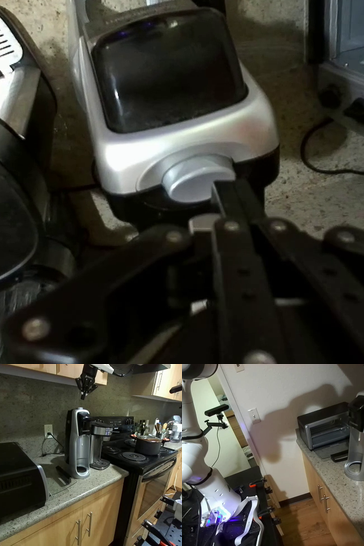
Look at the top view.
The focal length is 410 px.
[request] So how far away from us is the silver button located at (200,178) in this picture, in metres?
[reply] Roughly 0.219 metres.
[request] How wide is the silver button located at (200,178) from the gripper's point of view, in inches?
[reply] Roughly 1.0 inches.
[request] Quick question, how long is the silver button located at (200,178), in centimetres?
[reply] 3.8 centimetres or so.
